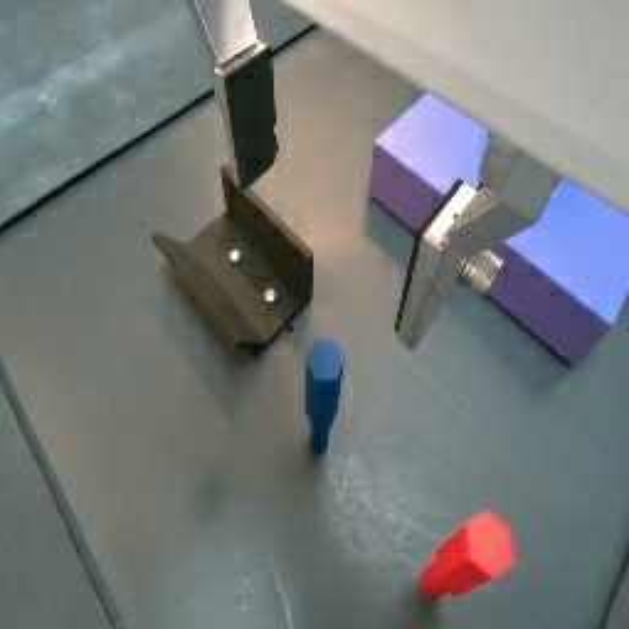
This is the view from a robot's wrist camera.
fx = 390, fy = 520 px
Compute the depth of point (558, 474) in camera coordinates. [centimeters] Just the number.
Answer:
29.5
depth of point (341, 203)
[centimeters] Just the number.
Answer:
41.6
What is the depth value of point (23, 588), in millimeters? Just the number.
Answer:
229
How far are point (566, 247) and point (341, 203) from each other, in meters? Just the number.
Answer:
0.209
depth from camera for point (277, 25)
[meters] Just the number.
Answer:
0.539
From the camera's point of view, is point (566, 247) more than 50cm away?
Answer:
nope
